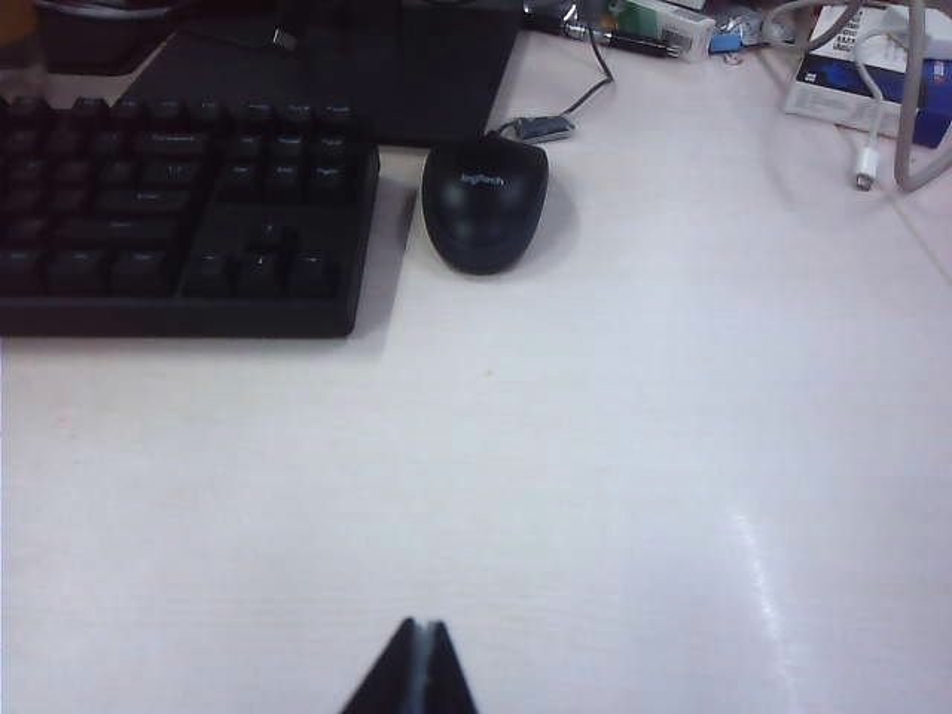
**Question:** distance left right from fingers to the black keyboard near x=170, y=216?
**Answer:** Left: 12.7 cm.

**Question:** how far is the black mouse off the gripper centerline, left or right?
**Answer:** Right: 0.5 cm.

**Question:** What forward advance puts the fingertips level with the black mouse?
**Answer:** 25.0 cm.

